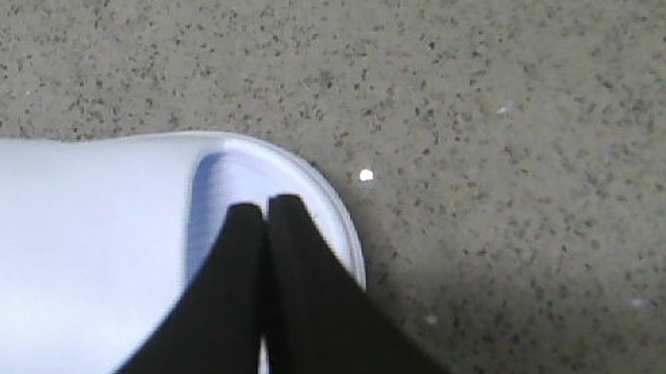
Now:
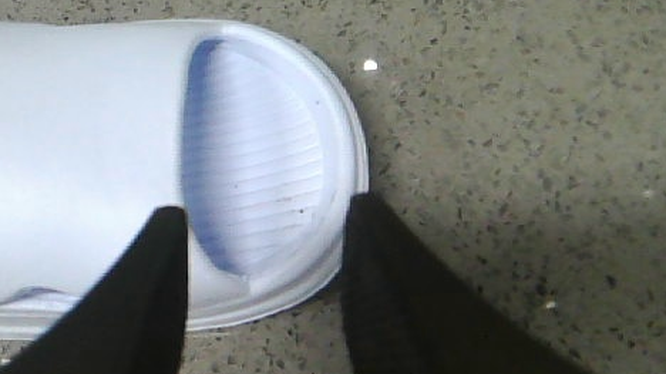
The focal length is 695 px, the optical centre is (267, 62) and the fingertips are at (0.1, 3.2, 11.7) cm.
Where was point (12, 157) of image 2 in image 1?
[23, 273]
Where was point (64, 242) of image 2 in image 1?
[72, 358]
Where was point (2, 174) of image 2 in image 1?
[13, 290]
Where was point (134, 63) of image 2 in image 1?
[141, 179]
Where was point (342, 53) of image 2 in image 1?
[339, 163]
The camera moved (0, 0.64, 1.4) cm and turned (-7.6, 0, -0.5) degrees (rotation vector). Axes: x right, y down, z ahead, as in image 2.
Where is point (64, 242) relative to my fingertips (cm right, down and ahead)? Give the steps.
Match in image 1: (72, 358)
Lens distortion: small
With the camera's turn undone = (72, 358) rotated by (7.6, 0, 0.5) degrees = (79, 253)
Parallax in x = 79 − 64 = 15 px
Pixels from centre = 79 − 267 = -188 px
Depth = (focal length × move right − pixels from centre × move ahead) / parallax = (695 × 0 − (-188) × 1.4) / 15 = (0 − (-263.2)) / 15 = 263.2 / 15 = 17.5 cm
Right of the camera = (x − centre x) × depth / focal length = (64 − 267) × 17.5 / 695 = -5.1 cm
Down from the camera = (y − centre y) × depth / focal length = (242 − 62) × 17.5 / 695 = 4.5 cm
From the fingertips = (right, down, depth) − fingertips = (-5.1, 4.5, 17.5) − (0.1, 3.2, 11.7) = (-5.2, 1.3, 5.8) cm
Between the fingers? no
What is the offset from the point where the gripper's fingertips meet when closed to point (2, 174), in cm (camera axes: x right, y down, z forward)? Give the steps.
Match in image 1: (13, 290)
Lens distortion: small
With the camera's turn undone = (13, 290) rotated by (7.6, 0, 0.5) degrees = (20, 189)
Parallax in x = 20 − 2 = 18 px
Pixels from centre = 20 − 267 = -247 px
Depth = (focal length × move right − pixels from centre × move ahead) / parallax = (695 × 0 − (-247) × 1.4) / 18 = (0 − (-345.8)) / 18 = 345.8 / 18 = 19.2 cm
Right of the camera = (x − centre x) × depth / focal length = (2 − 267) × 19.2 / 695 = -7.3 cm
Down from the camera = (y − centre y) × depth / focal length = (174 − 62) × 19.2 / 695 = 3.1 cm
From the fingertips = (right, down, depth) − fingertips = (-7.3, 3.1, 19.2) − (0.1, 3.2, 11.7) = (-7.4, -0.1, 7.5) cm
Between the fingers? no
